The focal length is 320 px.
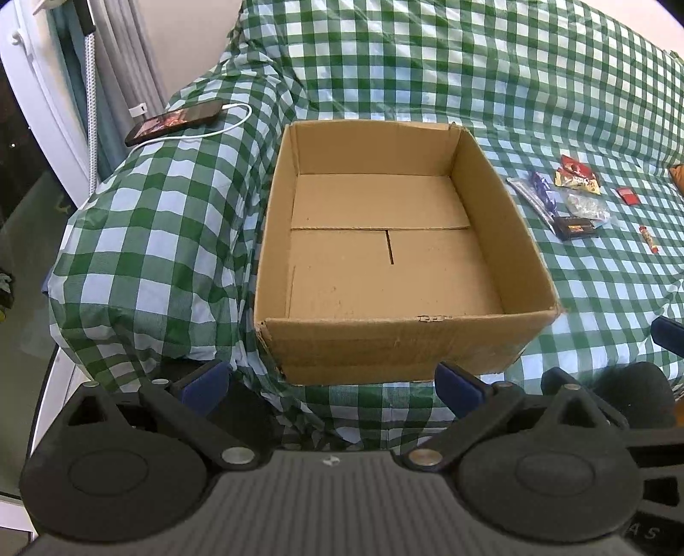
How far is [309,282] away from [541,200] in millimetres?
479

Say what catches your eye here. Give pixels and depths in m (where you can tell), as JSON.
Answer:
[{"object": "black phone", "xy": [175, 121], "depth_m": 0.393}, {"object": "white cable", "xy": [249, 110]}, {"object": "open brown cardboard box", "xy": [397, 257], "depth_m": 0.409}]

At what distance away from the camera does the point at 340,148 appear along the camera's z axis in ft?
1.560

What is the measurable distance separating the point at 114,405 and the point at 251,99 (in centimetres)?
57.5

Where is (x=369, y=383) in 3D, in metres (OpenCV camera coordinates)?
(0.042, 0.112, 0.346)

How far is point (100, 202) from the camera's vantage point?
286 millimetres

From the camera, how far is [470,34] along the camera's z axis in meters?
0.499

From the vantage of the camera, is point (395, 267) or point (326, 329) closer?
point (326, 329)

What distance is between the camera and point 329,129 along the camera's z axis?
447 millimetres

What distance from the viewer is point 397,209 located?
462mm

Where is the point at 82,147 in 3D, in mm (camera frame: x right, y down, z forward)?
(-827, -456, 732)

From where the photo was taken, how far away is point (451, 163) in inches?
19.06

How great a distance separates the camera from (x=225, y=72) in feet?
1.712

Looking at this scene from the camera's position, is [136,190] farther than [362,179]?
No

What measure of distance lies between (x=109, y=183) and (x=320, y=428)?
0.420m

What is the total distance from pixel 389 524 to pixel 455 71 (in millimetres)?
800

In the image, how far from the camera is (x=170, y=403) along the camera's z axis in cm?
7.7

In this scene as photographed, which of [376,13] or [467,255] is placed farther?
[376,13]
